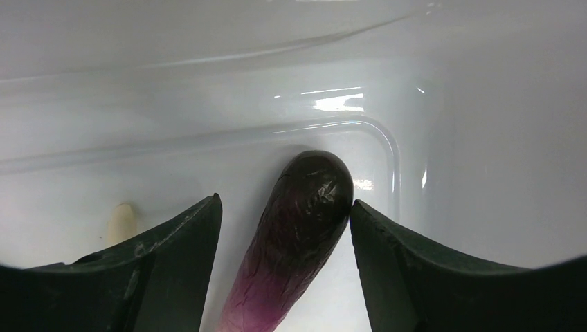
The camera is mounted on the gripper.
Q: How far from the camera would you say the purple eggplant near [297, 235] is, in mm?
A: 136
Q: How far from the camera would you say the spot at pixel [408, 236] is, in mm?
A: 96
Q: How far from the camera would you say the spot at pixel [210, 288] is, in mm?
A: 190
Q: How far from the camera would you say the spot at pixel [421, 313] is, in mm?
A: 67
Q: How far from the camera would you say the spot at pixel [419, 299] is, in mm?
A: 68
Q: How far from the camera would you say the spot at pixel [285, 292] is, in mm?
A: 148
